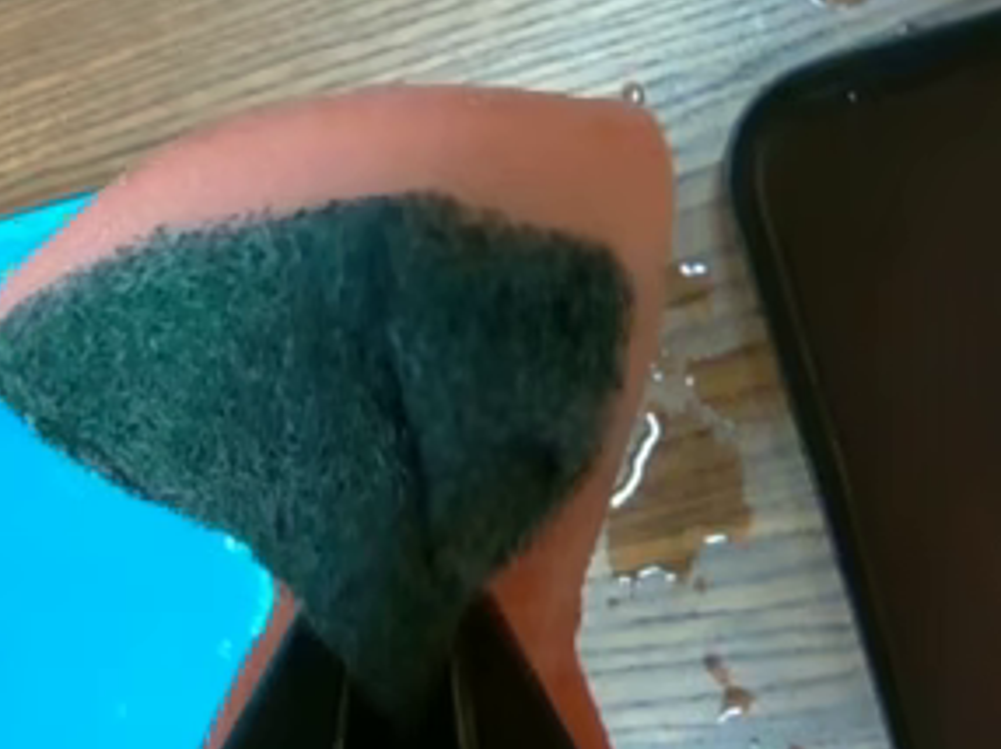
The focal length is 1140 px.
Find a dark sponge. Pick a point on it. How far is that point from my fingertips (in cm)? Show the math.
Where the fingertips would meet: pixel (393, 646), depth ≈ 9.5 cm
Dark sponge: pixel (323, 372), depth ≈ 8.3 cm
Ahead = object depth − fingertip depth = 8.3 − 9.5 = -1.2 cm
Right of the fingertips ≈ -0.5 cm
Down from the fingertips ≈ -2.4 cm
Straight-line distance = √(ahead² + right² + down²) = √((-1.2)² + (-0.5)² + (-2.4)²) = 2.7 cm
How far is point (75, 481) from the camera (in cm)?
34.7
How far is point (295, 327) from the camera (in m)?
0.08
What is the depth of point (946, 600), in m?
0.29
